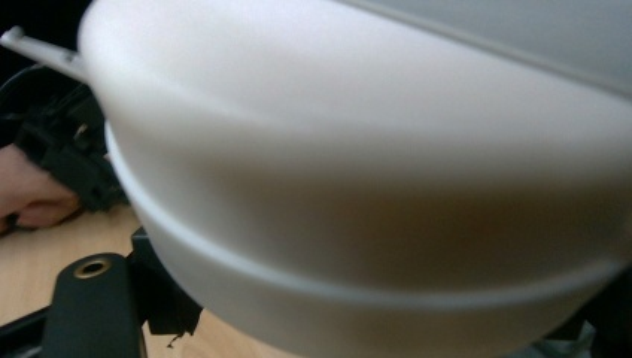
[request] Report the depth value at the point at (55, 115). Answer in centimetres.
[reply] 24.2
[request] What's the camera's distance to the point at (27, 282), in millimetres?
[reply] 250
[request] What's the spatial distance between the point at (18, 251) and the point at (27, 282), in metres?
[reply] 0.042
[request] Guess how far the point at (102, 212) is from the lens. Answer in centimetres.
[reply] 30.5
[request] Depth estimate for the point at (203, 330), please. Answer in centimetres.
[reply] 21.3
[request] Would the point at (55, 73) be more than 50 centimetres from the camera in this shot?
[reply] No.
